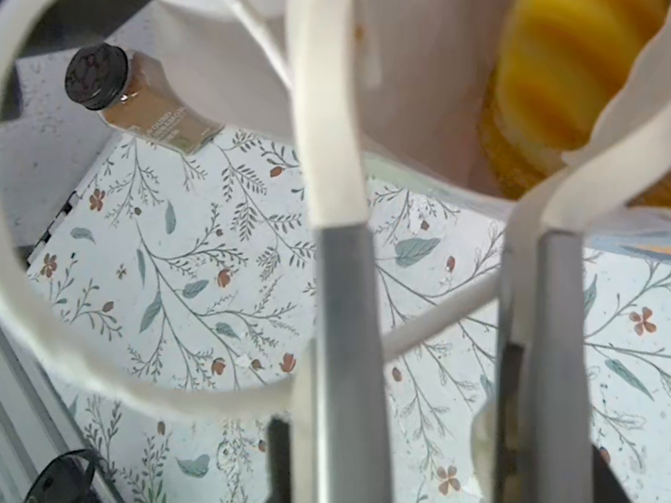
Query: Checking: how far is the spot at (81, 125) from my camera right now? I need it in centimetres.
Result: 62.2 cm.
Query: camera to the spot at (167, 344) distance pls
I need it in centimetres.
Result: 50.6 cm.
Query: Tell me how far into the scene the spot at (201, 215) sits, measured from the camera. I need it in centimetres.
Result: 51.0 cm.
